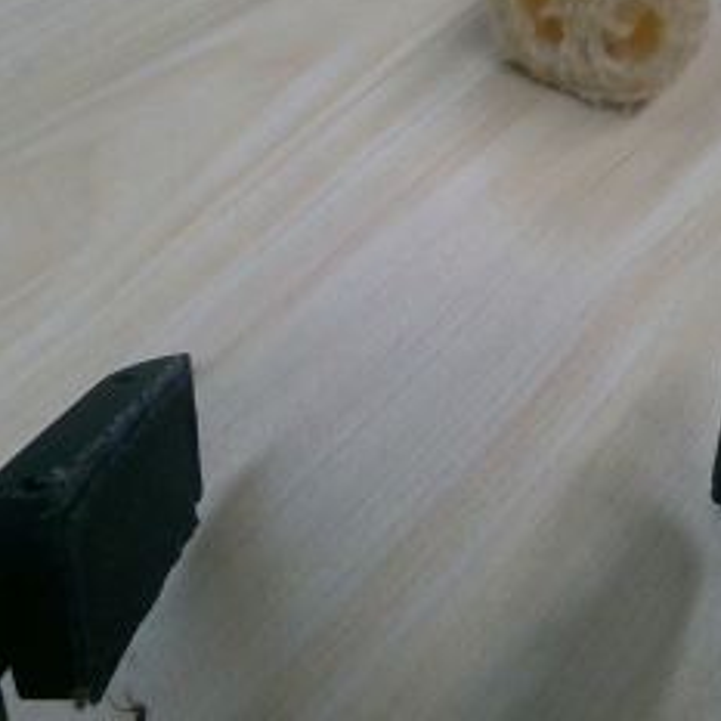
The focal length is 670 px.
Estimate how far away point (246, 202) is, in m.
0.139
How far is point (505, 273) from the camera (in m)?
0.130
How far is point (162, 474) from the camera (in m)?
0.080
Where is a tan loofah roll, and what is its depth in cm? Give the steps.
Pixel: (601, 35)
Edges: (505, 41), (697, 41)
Apparent span = 697 − 505 = 192 px
Physical span ≈ 4.0 cm
Distance = focal length × physical span ÷ apparent span = 670 × 4.0 ÷ 192 = 14.0 cm
